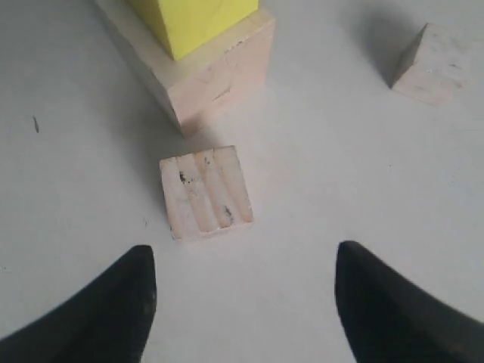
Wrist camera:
Suppose someone exchanges the positions of the small pale cube at [434, 67] and the big pale block at [204, 184]; where would the big pale block at [204, 184] sit relative to the small pale cube at [434, 67] in the photo, left or right?

right

For someone being photographed and looking back at this camera, is the small pale cube at [434, 67] on their right or left?

left

Scrolling through this picture from its lower end, which of the yellow cube at [182, 24] or the big pale block at [204, 184] do you come across first?

the big pale block

Reading the picture as a north-up map, is the big pale block at [204, 184] further south than the yellow cube at [182, 24]?

yes

